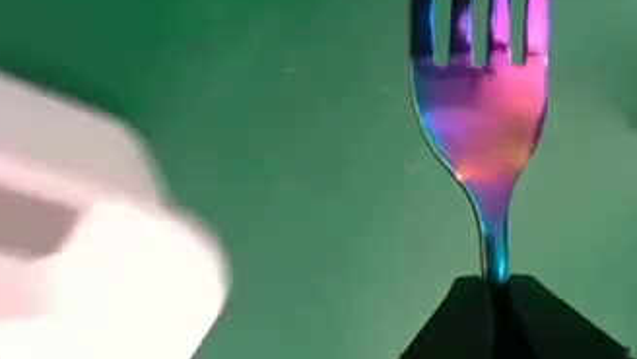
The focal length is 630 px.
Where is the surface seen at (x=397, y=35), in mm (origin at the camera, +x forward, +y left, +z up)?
(155, -20, 35)

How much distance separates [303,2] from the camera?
0.15 meters

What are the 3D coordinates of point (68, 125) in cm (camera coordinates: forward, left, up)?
(13.5, 4.8, 1.0)

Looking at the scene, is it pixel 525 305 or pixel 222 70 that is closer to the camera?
pixel 525 305

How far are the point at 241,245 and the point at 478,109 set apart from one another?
0.10m

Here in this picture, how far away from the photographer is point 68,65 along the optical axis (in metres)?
0.14

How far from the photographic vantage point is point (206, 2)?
0.14m

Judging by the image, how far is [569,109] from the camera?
7.08 inches

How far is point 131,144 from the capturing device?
14.3cm

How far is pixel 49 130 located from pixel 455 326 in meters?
0.09

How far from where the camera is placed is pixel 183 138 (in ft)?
0.52

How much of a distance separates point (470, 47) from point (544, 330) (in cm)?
4.6

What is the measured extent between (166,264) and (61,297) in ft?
0.14

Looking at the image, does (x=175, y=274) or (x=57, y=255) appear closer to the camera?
(x=175, y=274)

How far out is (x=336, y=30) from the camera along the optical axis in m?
0.15

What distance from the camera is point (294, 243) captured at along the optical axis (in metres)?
0.18

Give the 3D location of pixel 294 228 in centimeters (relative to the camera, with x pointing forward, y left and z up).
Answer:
(17.9, 0.6, -1.4)

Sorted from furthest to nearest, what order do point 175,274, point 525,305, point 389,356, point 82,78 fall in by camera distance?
1. point 389,356
2. point 82,78
3. point 175,274
4. point 525,305

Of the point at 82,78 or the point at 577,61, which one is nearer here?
the point at 82,78

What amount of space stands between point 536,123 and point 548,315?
3.2 cm

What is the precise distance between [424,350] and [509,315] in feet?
0.06

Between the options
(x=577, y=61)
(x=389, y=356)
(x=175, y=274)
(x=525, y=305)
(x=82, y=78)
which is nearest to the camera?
(x=525, y=305)

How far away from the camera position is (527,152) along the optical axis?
98mm
